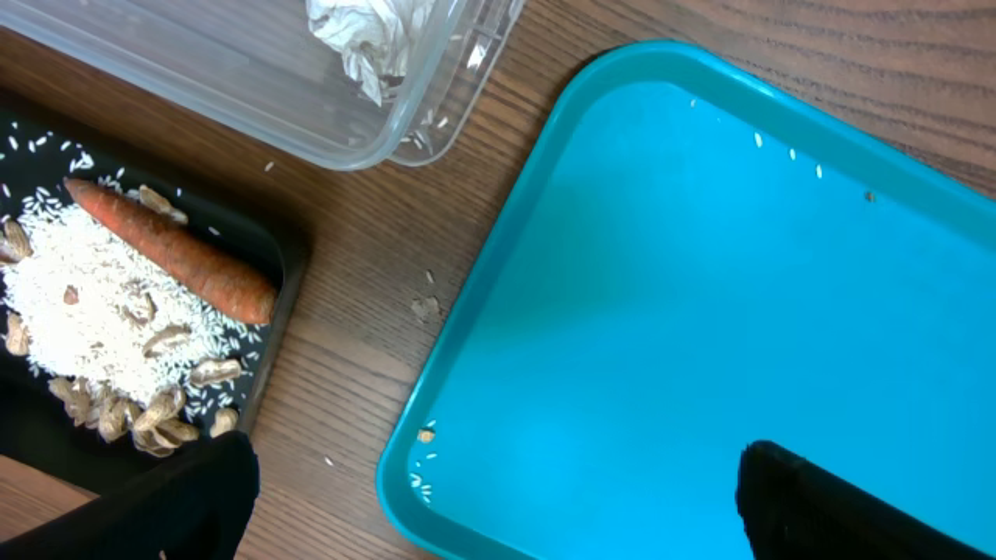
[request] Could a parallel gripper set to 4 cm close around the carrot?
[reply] Yes
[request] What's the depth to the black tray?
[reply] 30.5 cm or so.
